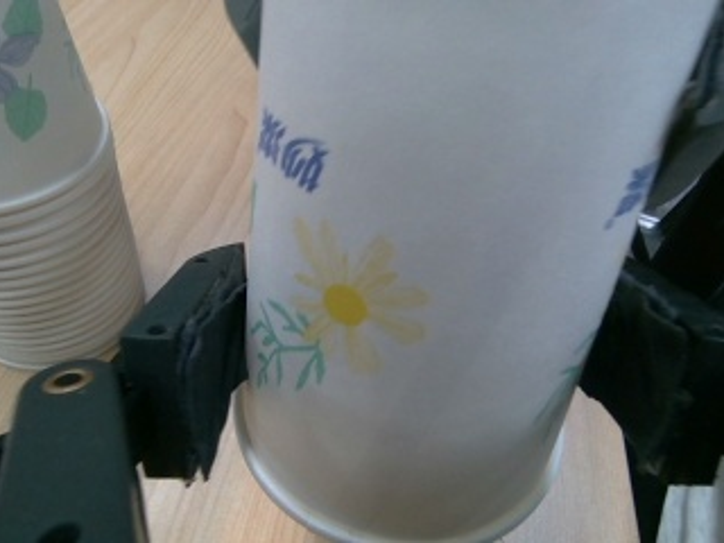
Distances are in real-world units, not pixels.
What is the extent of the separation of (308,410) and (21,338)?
6.37 inches

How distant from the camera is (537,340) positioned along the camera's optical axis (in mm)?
67

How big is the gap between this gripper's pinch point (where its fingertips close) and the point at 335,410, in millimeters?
43

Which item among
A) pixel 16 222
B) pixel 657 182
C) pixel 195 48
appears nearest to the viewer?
pixel 657 182

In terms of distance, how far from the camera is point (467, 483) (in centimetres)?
7.9

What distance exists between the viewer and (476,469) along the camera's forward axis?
0.08m

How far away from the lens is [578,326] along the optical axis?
0.230ft

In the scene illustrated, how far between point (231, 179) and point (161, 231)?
56mm

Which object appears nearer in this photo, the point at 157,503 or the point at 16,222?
the point at 16,222

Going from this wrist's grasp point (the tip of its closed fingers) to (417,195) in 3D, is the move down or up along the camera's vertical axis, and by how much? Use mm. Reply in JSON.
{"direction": "up", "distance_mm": 16}

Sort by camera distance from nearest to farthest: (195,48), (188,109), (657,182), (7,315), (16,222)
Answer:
(657,182) < (16,222) < (7,315) < (188,109) < (195,48)

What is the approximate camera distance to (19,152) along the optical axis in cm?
13.1

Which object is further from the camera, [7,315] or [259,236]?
[7,315]

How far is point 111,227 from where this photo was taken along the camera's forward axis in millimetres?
179

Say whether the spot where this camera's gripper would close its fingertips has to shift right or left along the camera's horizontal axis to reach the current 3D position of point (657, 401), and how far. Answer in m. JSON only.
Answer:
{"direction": "right", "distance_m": 0.038}

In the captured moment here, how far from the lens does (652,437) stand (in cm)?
7.8

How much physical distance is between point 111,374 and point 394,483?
0.149 feet

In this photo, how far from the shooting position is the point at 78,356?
20.4 cm

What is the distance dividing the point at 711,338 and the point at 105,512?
0.08 m

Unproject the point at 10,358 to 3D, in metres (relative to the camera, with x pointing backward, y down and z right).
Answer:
(-0.196, 0.035, -0.143)

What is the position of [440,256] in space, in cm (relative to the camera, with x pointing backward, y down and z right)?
(-5.9, -0.2, 0.9)

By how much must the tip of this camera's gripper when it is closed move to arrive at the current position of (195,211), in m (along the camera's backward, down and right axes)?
(-0.160, -0.041, -0.101)

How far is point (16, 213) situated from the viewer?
14.1 centimetres

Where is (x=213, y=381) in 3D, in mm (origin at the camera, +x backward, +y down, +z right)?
(-79, 18, -24)

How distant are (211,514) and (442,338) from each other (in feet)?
0.53
